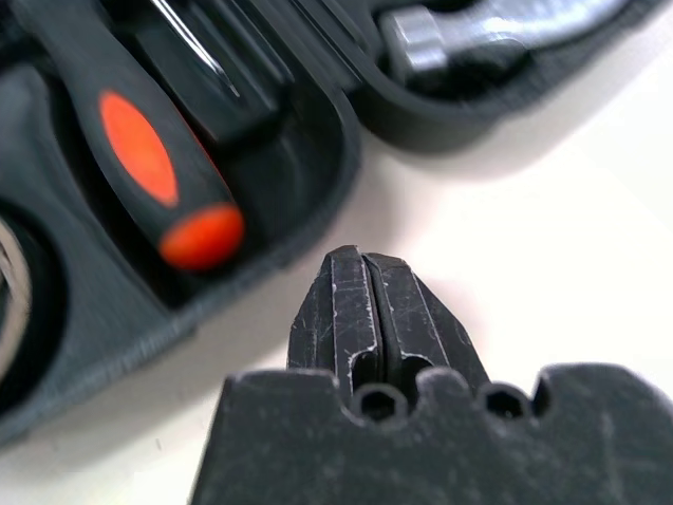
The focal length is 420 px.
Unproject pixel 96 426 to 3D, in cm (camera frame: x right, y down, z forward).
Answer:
(-6.6, 4.8, 11.4)

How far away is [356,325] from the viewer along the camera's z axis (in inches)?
2.62

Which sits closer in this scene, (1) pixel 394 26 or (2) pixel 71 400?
(2) pixel 71 400

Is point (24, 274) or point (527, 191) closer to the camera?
point (24, 274)

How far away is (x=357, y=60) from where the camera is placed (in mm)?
121

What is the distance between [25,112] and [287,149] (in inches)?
3.22

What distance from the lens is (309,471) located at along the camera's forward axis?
0.043 metres

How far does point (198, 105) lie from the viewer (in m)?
0.128

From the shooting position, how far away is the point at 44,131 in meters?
0.121

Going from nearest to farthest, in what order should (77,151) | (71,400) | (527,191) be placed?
(71,400) < (77,151) < (527,191)

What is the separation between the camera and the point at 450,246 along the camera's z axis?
0.440 ft

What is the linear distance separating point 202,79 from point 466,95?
82 millimetres

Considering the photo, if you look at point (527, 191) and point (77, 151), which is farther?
point (527, 191)

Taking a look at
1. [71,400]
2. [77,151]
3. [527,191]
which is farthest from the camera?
[527,191]

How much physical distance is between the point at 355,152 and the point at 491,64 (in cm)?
5.2

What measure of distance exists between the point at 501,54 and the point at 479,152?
0.106ft

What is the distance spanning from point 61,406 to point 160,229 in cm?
4.9

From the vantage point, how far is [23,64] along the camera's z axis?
0.133 metres

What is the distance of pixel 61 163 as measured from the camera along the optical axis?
0.385 feet

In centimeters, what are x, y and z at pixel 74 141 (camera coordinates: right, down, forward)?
(-7.8, -3.3, 12.2)

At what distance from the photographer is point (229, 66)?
0.132 m

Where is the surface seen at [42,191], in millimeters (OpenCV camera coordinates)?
(-84, -17, 117)

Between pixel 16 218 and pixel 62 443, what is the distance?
6.5cm
